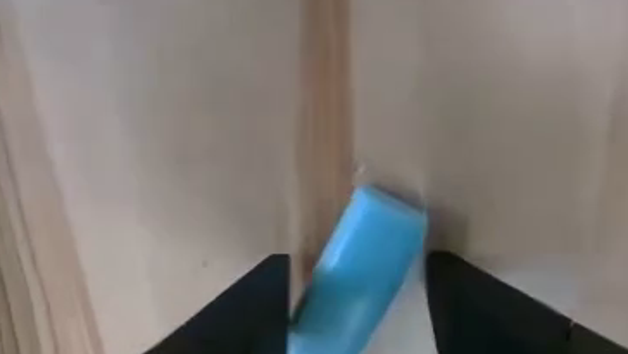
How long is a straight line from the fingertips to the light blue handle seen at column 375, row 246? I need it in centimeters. ~2cm
